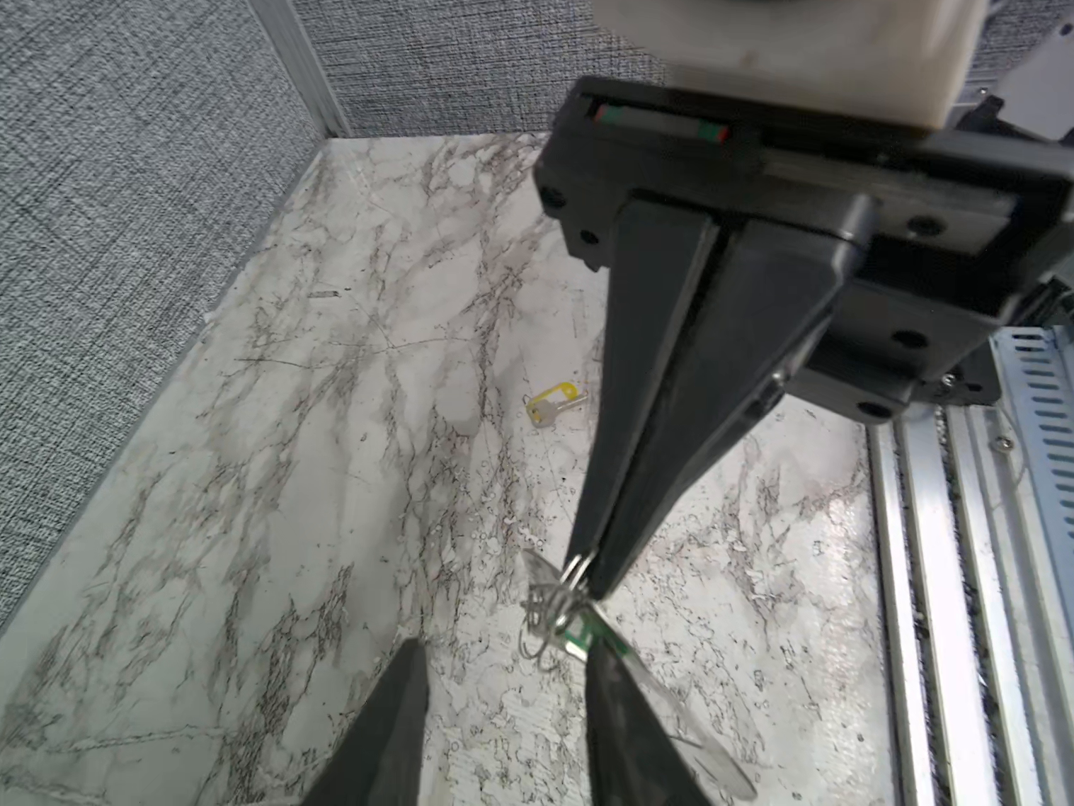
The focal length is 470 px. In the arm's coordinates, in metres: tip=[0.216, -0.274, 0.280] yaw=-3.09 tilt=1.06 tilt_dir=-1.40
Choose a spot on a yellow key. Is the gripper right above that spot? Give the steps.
Yellow key: at (551, 403)
Where the gripper would land: (581, 709)
Gap right in the image ≈ -0.003 m
Gap up in the image ≈ 0.223 m
Image right, in the arm's axes = (cos(yaw), sin(yaw)) = (cos(-3.09), sin(-3.09)) = (-0.999, -0.052)
Image up, in the arm's axes = (-sin(yaw), cos(yaw)) = (0.052, -0.999)
Move = gap right * image right + gap up * image up = -0.003 * (-0.999, -0.052) + 0.223 * (0.052, -0.999) = (0.015, -0.223) m
Target = tip + move = (0.216, -0.274) + (0.015, -0.223) = (0.231, -0.497) m
Distance to move = sqrt(0.015^2 + (-0.223)^2) = 0.224 m
Lined up (within 0.02 m)? 0.224 >= 0.02, so no
